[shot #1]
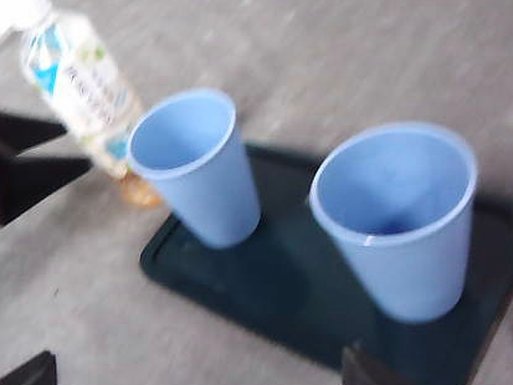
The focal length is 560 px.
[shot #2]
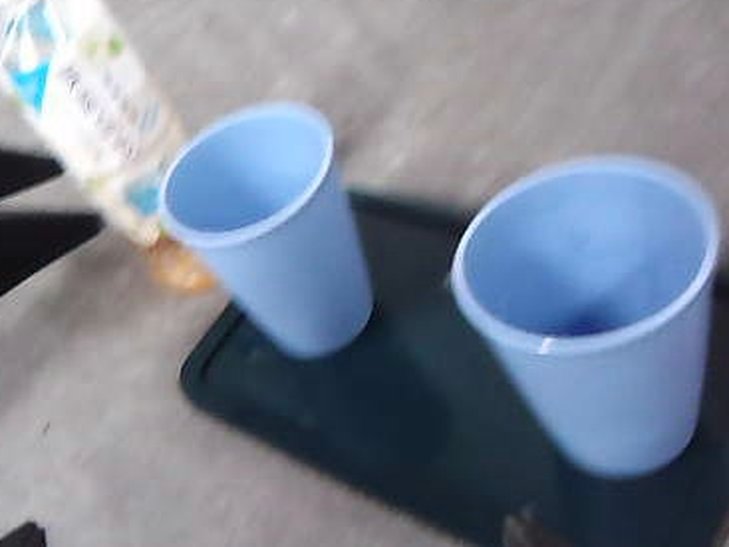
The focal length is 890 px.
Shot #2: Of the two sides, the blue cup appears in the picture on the right.
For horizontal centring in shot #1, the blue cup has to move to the left.
